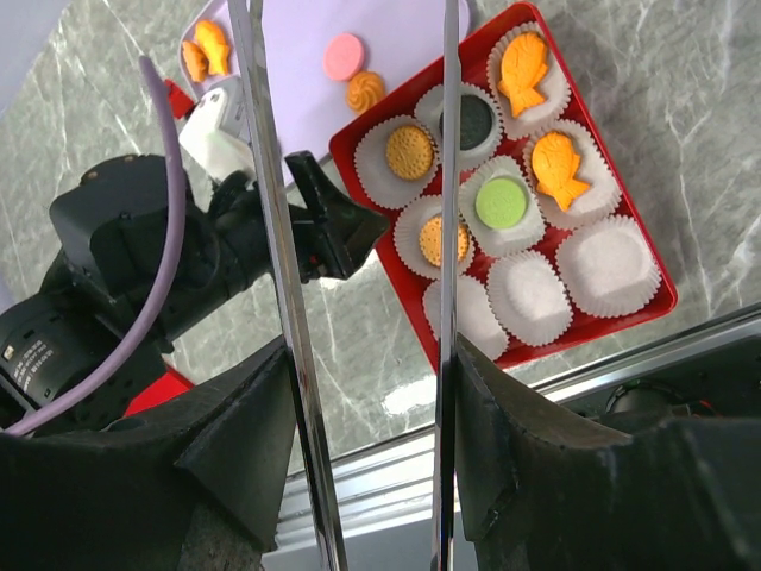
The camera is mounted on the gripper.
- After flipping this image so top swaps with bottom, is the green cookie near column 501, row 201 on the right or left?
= right
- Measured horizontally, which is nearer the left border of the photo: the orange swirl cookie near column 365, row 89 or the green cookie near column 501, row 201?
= the orange swirl cookie
